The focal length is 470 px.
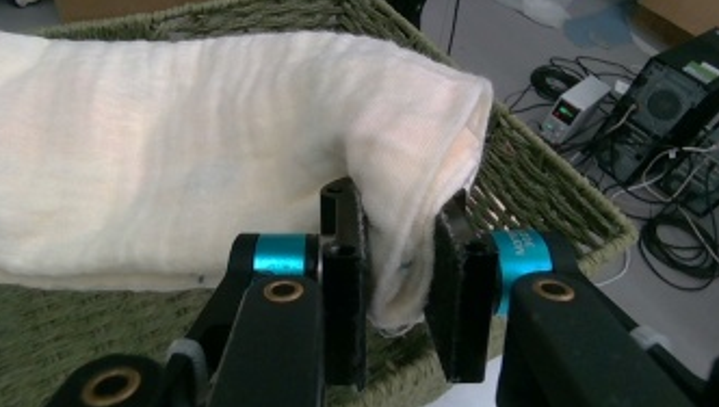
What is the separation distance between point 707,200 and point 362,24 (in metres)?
1.434

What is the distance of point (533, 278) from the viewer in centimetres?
7.2

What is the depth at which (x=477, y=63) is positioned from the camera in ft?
5.823

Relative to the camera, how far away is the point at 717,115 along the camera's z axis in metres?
1.347

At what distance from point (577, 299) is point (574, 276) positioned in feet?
0.033

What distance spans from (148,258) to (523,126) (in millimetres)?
200

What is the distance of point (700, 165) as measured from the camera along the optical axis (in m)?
1.344

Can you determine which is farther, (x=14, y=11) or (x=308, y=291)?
(x=14, y=11)

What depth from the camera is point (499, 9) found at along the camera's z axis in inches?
81.85

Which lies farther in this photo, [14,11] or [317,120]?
[14,11]

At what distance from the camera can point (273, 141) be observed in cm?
13.0

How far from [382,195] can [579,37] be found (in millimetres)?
2274

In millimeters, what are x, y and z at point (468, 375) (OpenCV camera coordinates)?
(19, 30, 83)

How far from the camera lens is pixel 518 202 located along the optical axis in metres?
0.274

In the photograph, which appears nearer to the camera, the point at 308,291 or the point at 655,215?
the point at 308,291

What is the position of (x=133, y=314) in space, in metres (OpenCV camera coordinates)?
(-0.131, 0.064, 0.266)

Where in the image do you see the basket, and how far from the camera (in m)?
(11, 351), 0.242 m

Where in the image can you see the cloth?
[118,156]

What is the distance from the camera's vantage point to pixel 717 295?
1253 millimetres
